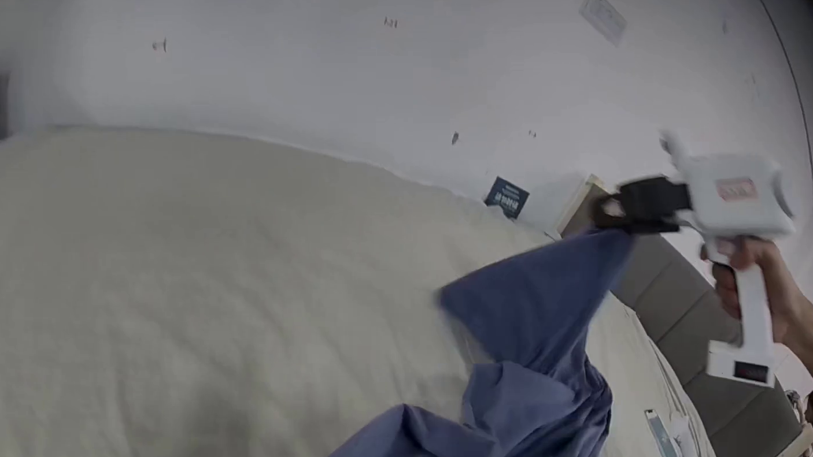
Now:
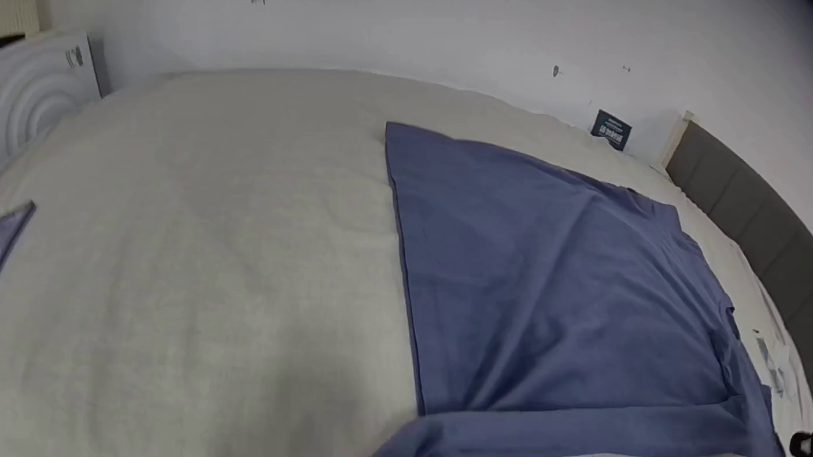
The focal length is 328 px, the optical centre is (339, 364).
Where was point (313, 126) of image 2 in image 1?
[157, 267]
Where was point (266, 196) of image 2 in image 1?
[84, 404]
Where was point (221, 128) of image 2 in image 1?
[67, 264]
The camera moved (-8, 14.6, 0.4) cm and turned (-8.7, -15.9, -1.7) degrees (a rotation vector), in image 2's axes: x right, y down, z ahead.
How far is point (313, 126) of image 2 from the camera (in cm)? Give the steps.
Match in image 1: (157, 267)
Lens distortion: too large to triangulate
Depth ~ 37.2 cm
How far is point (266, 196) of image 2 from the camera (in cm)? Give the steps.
Match in image 1: (84, 404)
Lens distortion: too large to triangulate
Depth ~ 27.4 cm
